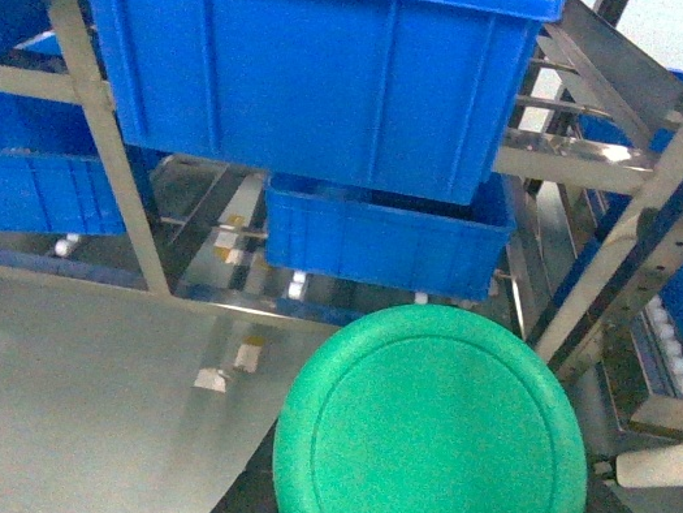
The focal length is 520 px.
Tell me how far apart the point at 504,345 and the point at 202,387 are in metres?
1.06

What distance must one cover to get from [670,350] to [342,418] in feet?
2.96

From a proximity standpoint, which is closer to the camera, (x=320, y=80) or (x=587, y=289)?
(x=320, y=80)

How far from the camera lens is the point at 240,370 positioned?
1.09m

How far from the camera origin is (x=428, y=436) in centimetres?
6.8

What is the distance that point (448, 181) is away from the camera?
1.373 feet

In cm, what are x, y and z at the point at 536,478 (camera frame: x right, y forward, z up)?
(2.5, 6.5, -2.8)

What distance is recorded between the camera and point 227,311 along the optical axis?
0.90m

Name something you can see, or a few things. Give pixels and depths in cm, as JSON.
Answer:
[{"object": "green button", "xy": [429, 442], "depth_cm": 6.8}]

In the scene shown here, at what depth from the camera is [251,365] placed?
3.608 ft

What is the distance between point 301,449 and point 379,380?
13 mm

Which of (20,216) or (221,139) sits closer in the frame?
(221,139)

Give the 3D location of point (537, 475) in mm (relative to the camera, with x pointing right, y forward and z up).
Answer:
(25, 65, -28)

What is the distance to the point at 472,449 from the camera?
67 mm

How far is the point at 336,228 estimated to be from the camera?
88.4 centimetres

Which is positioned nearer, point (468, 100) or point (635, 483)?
point (468, 100)

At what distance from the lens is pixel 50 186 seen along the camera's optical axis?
903mm
